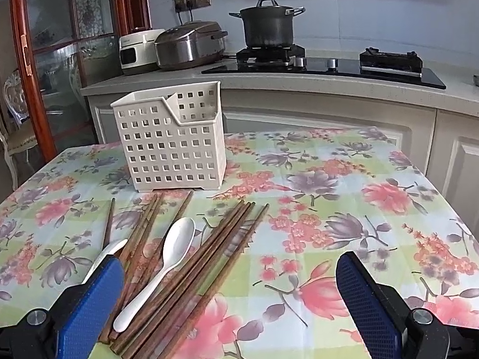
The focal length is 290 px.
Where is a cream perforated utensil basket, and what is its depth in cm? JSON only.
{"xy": [176, 144], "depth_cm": 39.7}
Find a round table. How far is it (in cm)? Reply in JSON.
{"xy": [393, 247], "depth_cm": 28.2}
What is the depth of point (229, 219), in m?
0.357
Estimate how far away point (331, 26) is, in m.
1.098
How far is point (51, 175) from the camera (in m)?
0.557
